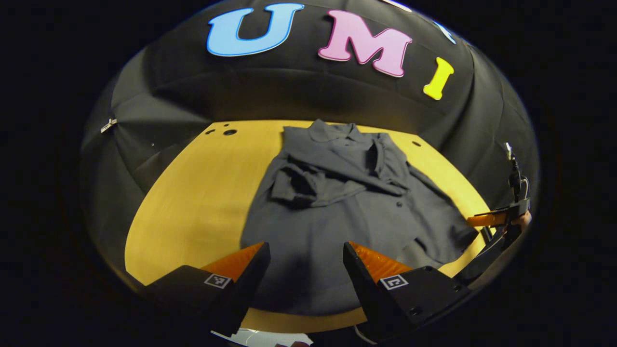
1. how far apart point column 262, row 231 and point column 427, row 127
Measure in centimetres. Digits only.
97.4
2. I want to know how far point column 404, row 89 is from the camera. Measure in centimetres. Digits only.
46.6
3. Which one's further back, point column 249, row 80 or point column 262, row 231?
point column 249, row 80
